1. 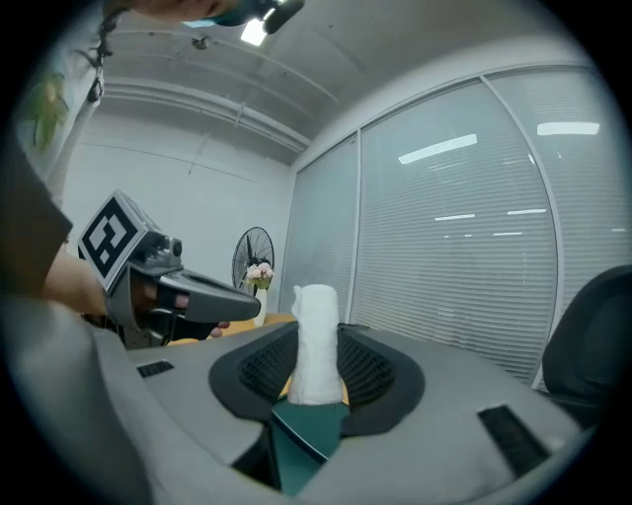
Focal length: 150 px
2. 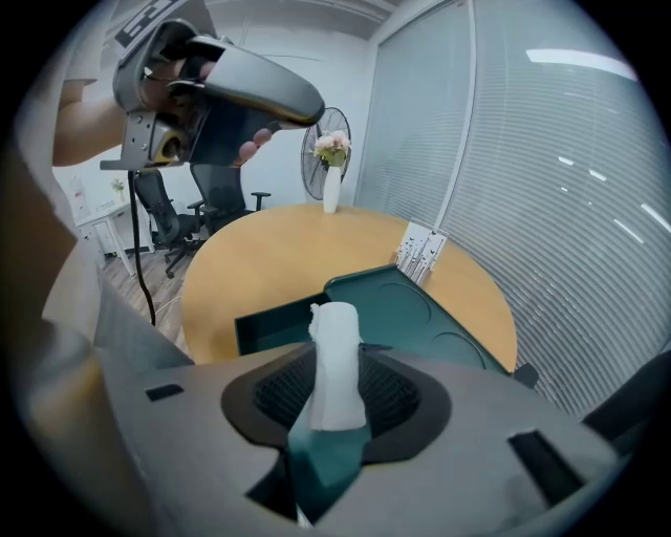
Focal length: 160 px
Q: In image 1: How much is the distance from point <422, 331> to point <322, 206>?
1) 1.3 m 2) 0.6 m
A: 1)
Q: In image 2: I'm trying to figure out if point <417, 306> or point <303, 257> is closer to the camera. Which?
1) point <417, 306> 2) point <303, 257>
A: 1)
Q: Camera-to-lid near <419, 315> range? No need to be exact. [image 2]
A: 0.2 m
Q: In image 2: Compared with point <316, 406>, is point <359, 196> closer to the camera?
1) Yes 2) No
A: 2)
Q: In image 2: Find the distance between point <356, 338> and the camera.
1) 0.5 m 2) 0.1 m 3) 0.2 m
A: 2)
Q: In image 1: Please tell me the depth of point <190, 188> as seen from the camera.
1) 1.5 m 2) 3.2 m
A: 1)
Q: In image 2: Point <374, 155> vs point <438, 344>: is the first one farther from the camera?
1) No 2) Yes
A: 2)
